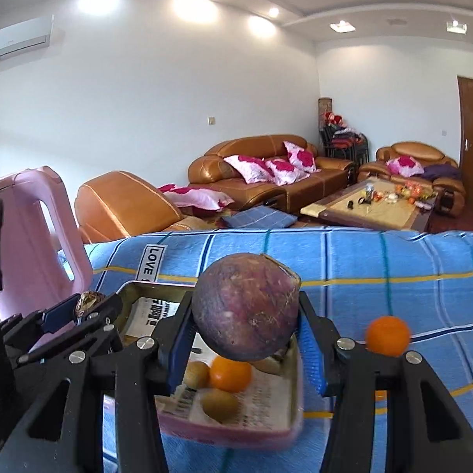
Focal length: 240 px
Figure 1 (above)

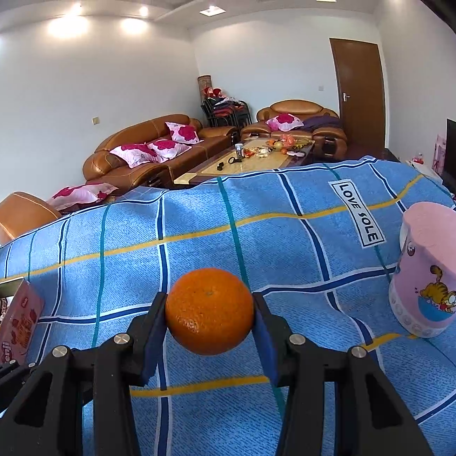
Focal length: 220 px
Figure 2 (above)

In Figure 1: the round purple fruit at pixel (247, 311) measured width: 47 millimeters
